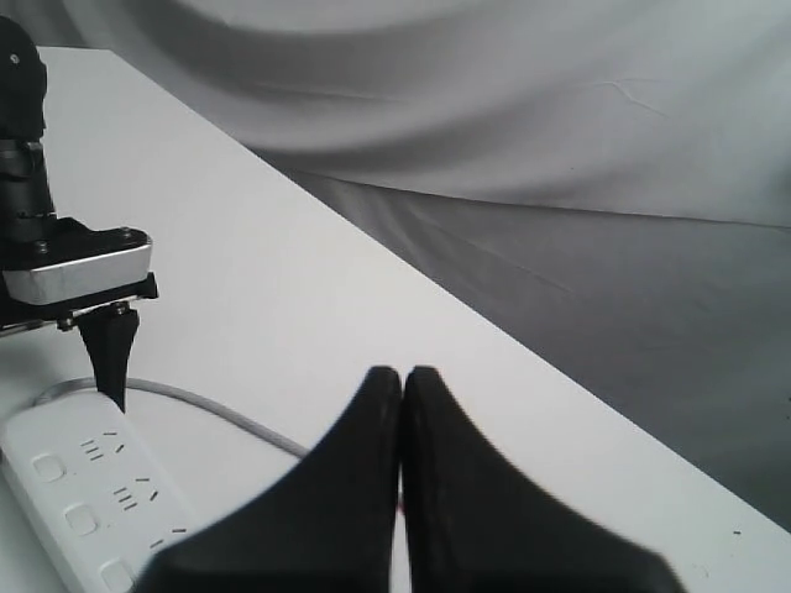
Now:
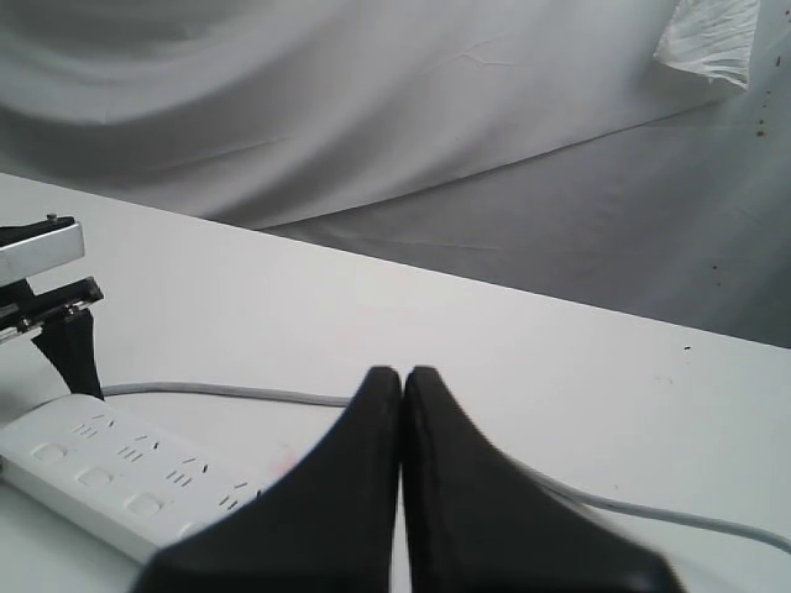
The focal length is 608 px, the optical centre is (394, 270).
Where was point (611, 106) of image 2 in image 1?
[751, 196]
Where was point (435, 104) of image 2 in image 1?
[563, 125]
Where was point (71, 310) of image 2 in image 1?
[120, 309]
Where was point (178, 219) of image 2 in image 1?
[264, 172]
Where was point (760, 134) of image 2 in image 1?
out of view
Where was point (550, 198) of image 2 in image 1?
[646, 263]
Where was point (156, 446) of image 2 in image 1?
[153, 497]
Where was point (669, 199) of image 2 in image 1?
[772, 313]
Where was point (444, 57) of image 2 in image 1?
[592, 80]
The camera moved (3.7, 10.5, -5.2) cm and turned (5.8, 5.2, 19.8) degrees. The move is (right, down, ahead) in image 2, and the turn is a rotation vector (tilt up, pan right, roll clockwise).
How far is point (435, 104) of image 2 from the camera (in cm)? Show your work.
Same point in image 1: (563, 125)
Lens distortion: small
Without the rotation = (563, 125) rotated by (-5.8, -5.2, -19.8) degrees = (457, 152)
Disparity in y = 152 - 104 = 48 px
Pixels from centre = 152 - 270 = -118 px
Depth = (focal length * move down - pixels from centre * move ahead) / disparity = (608 * 10.5 - (-118) * (-5.2)) / 48 = (6384 - 613.6) / 48 = 5770.4 / 48 = 120.2 cm
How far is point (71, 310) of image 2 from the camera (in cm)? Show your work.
Same point in image 1: (120, 309)
Lens distortion: small
Without the rotation = (120, 309) rotated by (-5.8, -5.2, -19.8) degrees = (88, 480)
Disparity in y = 480 - 310 = 170 px
Pixels from centre = 480 - 270 = 210 px
Depth = (focal length * move down - pixels from centre * move ahead) / disparity = (608 * 10.5 - 210 * (-5.2)) / 170 = (6384 - (-1092)) / 170 = 7476 / 170 = 44.0 cm
